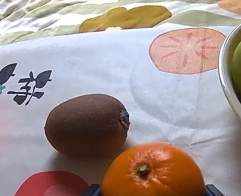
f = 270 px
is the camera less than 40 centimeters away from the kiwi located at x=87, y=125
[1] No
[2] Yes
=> 2
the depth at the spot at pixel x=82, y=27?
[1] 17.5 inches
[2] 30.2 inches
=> 2
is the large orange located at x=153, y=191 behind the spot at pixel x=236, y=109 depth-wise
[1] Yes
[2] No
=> 2
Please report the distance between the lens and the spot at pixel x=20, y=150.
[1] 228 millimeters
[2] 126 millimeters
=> 1
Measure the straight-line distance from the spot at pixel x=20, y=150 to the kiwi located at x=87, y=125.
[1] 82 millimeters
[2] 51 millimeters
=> 1
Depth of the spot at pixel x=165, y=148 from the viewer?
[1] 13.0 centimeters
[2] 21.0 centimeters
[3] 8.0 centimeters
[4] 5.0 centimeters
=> 1
